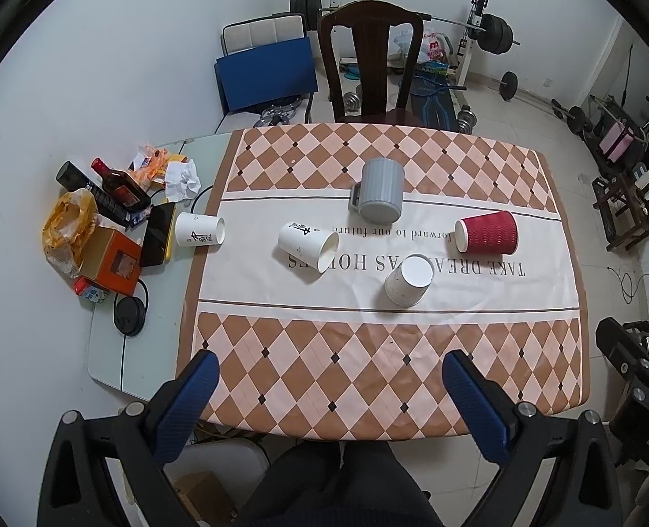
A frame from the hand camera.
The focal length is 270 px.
the surface at (214, 321) distance to camera - 466 millimeters
the surface at (474, 113) ↔ the orange box located at (115, 262) distance - 2301 millimeters
the surface at (466, 204) z-depth - 515 millimeters
black disc (x, y) - (129, 315)
bottle pixel - (120, 185)
red ribbed cup (x, y) - (488, 233)
